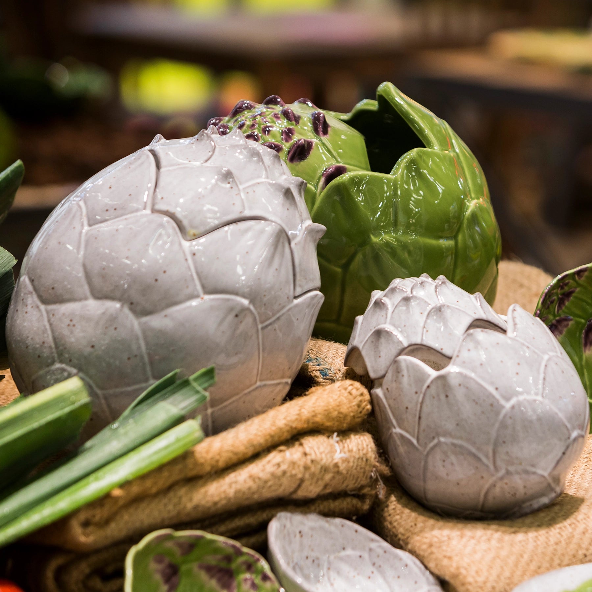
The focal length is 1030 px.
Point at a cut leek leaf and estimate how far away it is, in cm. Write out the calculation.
Pixel: (159, 393)
Edge pixels: (79, 451), (215, 375)
Size in the image = sqrt((215 - 79)^2 + (451 - 375)^2) = 156 px
Real size ≈ 8.5 cm
Distance = focal length * real size / size in the image = 1030 * 8.5 / 156 = 56.1 cm
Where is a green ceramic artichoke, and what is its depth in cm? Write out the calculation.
Pixel: (381, 196)
Edge pixels: (241, 101), (495, 293)
Size in the image = sqrt((495 - 241)^2 + (293 - 101)^2) = 318 px
Real size ≈ 22.4 cm
Distance = focal length * real size / size in the image = 1030 * 22.4 / 318 = 72.6 cm
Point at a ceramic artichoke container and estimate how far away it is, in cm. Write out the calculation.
Pixel: (172, 279)
Edge pixels: (9, 347), (319, 224)
Size in the image = sqrt((319 - 9)^2 + (347 - 224)^2) = 334 px
Real size ≈ 19.2 cm
Distance = focal length * real size / size in the image = 1030 * 19.2 / 334 = 59.2 cm
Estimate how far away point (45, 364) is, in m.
0.589
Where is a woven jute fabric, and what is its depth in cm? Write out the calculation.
Pixel: (236, 475)
Edge pixels: (35, 540), (370, 407)
Size in the image = sqrt((370 - 35)^2 + (540 - 407)^2) = 360 px
Real size ≈ 20.3 cm
Distance = focal length * real size / size in the image = 1030 * 20.3 / 360 = 58.1 cm
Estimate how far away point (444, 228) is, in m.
0.723
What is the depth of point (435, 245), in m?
0.722
